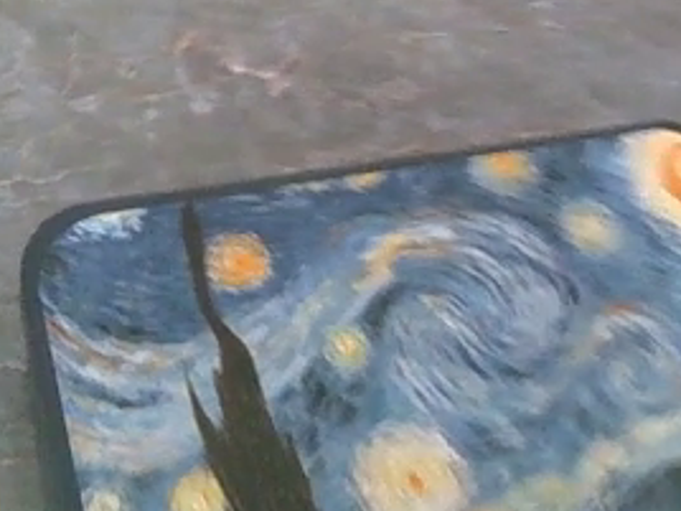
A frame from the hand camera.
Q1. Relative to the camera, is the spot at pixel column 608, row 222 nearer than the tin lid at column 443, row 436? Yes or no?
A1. no

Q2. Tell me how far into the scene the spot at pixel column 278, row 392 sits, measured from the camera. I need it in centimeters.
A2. 19.7 centimeters

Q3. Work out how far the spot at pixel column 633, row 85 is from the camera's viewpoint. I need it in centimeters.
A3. 36.2 centimeters

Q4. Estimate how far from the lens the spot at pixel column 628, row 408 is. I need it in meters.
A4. 0.216 meters

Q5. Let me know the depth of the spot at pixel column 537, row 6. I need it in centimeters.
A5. 36.5 centimeters

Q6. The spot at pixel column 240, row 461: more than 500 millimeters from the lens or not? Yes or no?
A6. no

